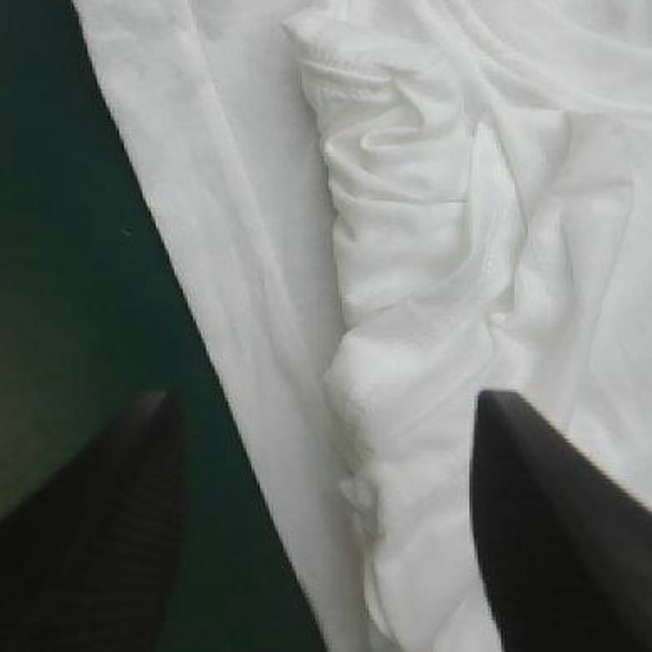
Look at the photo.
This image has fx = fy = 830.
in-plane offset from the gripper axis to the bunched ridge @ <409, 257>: Right 26 mm; down 28 mm.
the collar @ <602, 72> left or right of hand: Right.
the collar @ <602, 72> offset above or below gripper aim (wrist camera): Up 25 mm.
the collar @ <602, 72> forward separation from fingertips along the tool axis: 164 mm.
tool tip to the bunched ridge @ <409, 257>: 145 mm.
